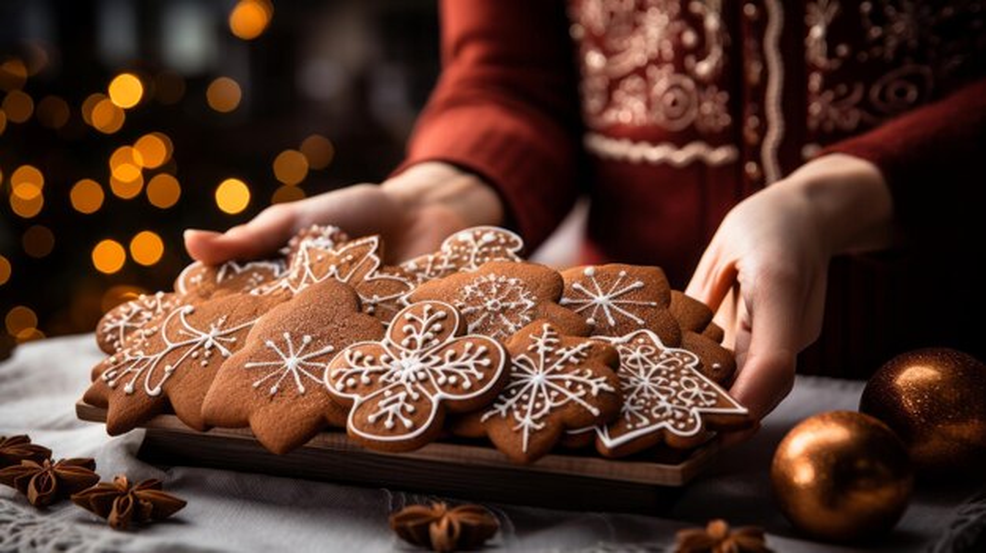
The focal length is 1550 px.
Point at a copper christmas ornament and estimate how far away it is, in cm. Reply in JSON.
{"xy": [841, 476], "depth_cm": 73.0}
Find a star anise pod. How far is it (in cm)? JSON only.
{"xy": [128, 501], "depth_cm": 78.0}
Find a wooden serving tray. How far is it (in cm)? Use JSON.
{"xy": [430, 468], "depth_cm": 79.3}
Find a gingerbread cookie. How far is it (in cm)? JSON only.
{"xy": [174, 361], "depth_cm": 85.3}
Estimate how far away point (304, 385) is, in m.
0.809
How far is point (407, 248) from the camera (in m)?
1.107
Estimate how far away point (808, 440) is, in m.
0.746
